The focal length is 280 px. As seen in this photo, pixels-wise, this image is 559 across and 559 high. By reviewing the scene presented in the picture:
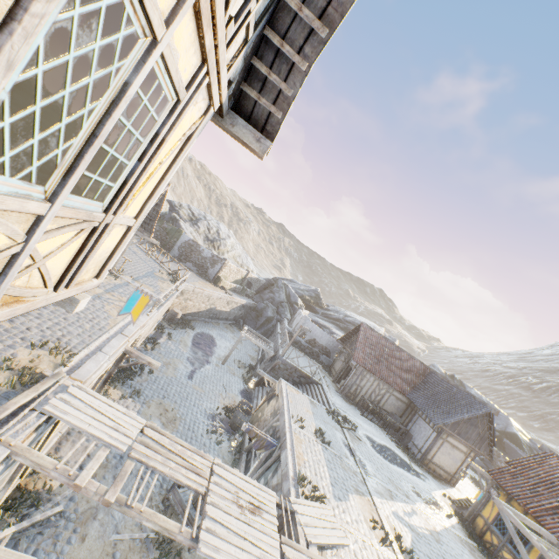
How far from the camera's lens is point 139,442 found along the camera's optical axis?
6.74 meters

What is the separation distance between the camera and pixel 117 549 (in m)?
7.72

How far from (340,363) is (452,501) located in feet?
40.5

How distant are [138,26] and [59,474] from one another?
7047mm

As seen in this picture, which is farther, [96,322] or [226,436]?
[226,436]

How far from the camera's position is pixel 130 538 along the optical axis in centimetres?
812

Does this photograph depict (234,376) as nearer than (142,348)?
No

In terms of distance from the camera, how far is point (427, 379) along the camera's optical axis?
24.6 meters

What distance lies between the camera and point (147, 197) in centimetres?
365

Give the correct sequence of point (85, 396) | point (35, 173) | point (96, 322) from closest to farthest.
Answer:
point (35, 173)
point (85, 396)
point (96, 322)

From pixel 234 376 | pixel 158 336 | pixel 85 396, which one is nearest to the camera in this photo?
pixel 85 396

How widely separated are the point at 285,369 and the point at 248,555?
54.4 feet

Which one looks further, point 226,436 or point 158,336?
point 158,336

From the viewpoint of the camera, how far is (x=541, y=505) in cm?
1270

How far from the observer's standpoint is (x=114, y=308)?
496 inches

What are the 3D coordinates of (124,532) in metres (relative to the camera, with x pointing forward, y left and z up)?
(8.19, 4.54, -7.41)

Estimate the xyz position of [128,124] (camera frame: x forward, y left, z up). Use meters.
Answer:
(2.28, 1.23, 1.27)

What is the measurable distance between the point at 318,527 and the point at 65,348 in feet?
29.7

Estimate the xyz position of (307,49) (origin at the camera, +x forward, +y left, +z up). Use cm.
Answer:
(354, -36, 291)

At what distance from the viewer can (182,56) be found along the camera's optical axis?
2.39m

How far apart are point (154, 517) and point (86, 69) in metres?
7.24

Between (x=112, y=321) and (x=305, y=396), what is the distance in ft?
39.0

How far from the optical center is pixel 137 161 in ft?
9.13
